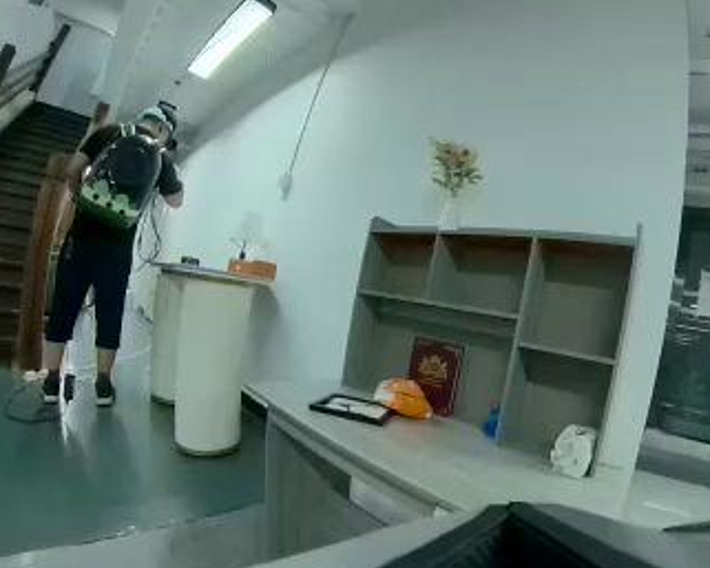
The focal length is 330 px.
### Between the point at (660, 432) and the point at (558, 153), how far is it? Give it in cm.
287.1 cm

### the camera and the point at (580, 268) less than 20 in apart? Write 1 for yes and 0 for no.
0

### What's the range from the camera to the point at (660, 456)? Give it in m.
1.830 m

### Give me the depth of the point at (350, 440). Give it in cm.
68.3 cm

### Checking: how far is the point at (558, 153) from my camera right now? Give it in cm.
85.3 cm

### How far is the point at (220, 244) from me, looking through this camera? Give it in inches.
109.7 in

